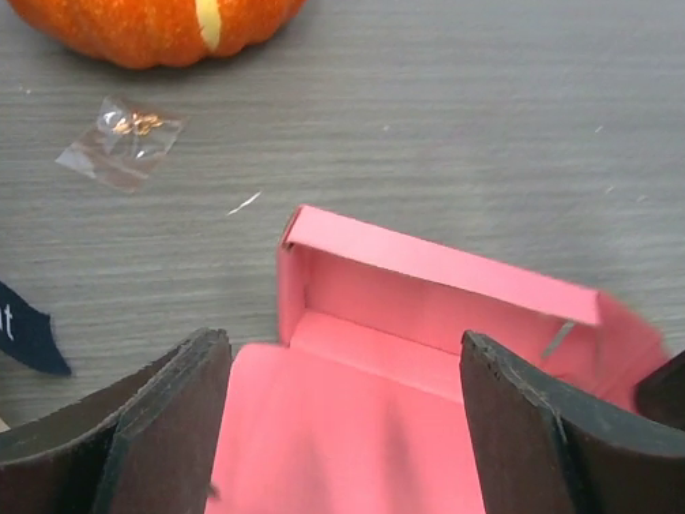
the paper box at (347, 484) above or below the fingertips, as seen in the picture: below
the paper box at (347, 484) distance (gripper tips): 107 millimeters
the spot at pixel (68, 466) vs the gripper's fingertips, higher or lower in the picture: lower
